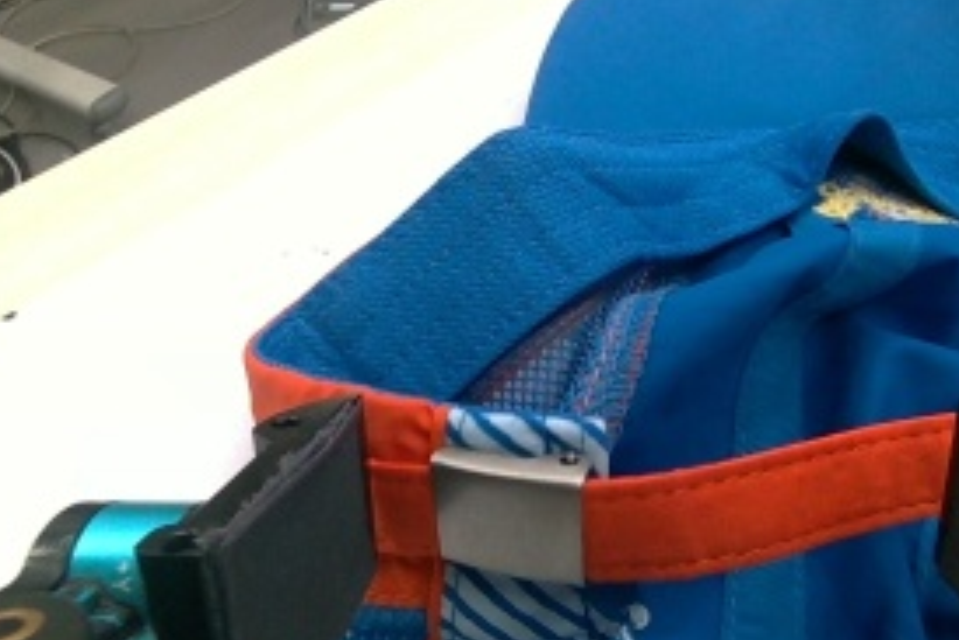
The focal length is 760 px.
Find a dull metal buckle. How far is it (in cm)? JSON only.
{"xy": [516, 512], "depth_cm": 9.5}
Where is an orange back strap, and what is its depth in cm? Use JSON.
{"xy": [750, 501], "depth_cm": 9.5}
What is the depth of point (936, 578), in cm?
9.4
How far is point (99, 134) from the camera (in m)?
1.18
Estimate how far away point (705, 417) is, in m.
0.12
